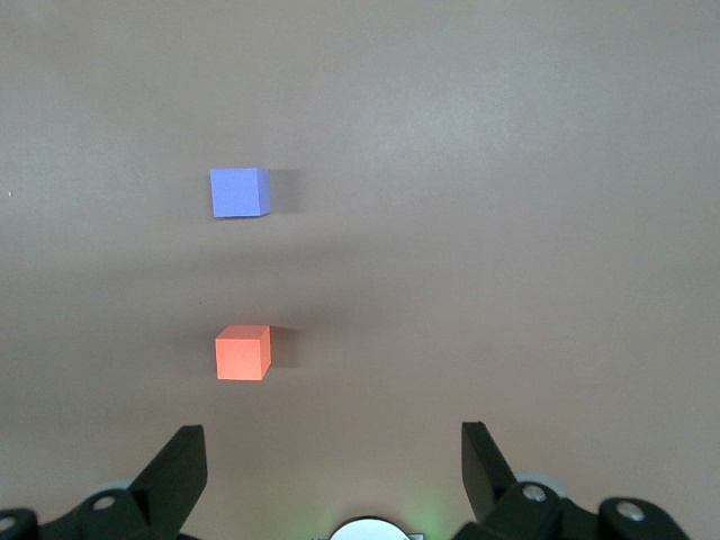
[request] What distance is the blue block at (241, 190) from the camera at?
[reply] about 54.5 centimetres
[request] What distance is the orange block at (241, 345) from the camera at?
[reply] about 60.0 centimetres
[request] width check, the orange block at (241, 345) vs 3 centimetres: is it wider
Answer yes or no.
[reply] yes
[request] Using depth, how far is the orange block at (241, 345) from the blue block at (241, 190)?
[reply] about 21.2 centimetres
